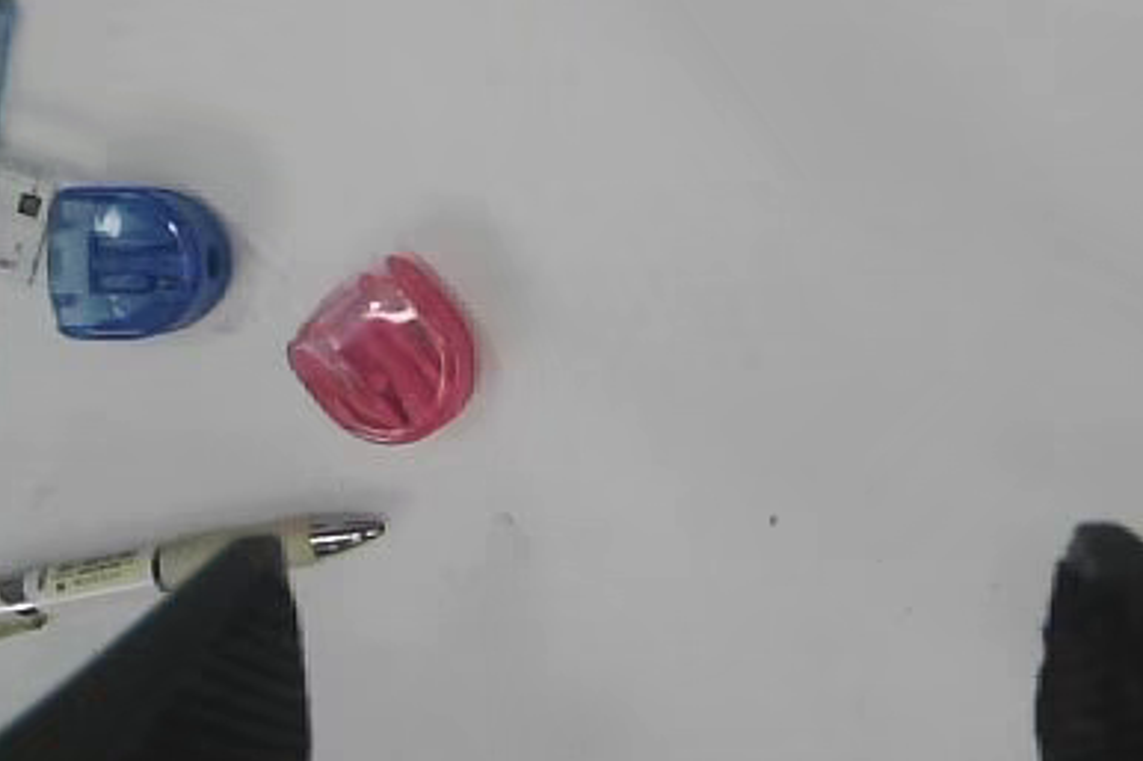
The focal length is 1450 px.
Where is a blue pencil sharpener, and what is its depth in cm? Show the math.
Position in the image: (137, 250)
Edges: (48, 262), (229, 262)
Size in the image = 229 - 48 = 181 px
Real size ≈ 4.1 cm
Distance = focal length · real size / size in the image = 1450 · 4.1 / 181 = 32.8 cm
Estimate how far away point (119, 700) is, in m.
0.090
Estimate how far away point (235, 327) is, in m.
0.358
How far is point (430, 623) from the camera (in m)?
0.358
